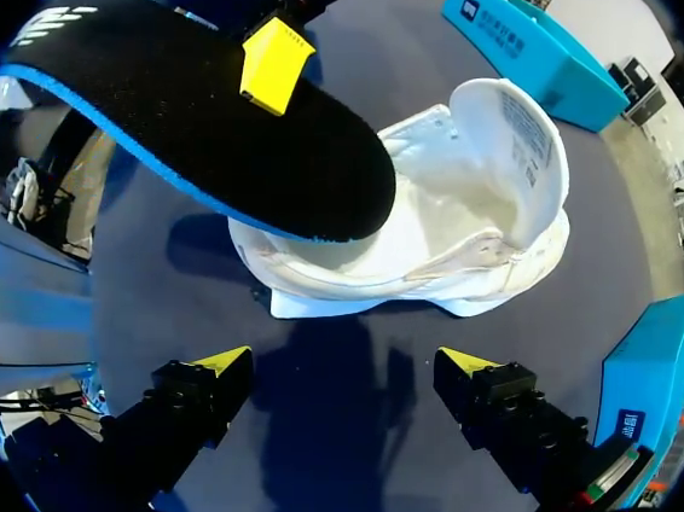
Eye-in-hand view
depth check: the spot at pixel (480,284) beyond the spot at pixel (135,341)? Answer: Nope.
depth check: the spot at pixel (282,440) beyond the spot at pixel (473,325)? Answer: Nope.
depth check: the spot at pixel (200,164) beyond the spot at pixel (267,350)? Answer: Nope.
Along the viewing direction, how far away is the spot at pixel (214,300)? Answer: I'd say 19.9 cm.
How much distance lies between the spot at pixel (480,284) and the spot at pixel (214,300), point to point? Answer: Around 21.0 cm.
